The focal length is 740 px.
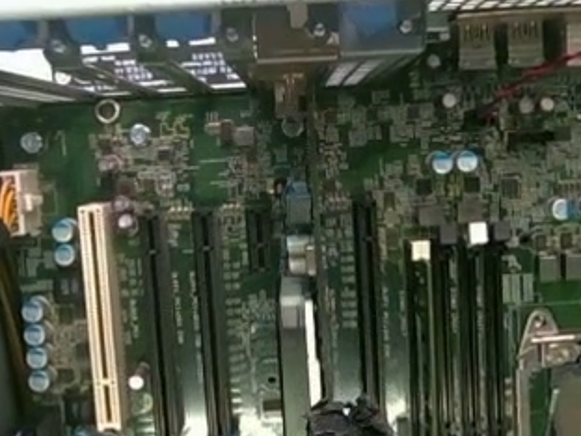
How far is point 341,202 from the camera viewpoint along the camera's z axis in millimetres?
284

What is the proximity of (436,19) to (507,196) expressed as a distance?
0.078 metres

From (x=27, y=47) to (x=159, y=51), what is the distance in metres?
0.030

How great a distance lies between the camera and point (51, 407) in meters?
0.288

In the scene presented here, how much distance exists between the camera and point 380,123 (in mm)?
281

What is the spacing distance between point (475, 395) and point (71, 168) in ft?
0.594

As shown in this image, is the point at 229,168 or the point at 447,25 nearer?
the point at 447,25

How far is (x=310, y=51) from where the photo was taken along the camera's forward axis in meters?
0.174

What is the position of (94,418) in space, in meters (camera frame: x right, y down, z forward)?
(-0.077, 0.078, 0.290)

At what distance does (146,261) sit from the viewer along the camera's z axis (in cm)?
28.3

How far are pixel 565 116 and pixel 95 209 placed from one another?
18.2cm

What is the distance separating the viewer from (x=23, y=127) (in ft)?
0.923

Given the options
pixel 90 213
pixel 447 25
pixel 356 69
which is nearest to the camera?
pixel 356 69

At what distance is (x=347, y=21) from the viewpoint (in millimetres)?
171

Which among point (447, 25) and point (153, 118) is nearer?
point (447, 25)

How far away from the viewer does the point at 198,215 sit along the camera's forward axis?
0.927 feet

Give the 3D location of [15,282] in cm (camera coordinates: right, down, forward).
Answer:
(-10.6, 2.5, 28.5)
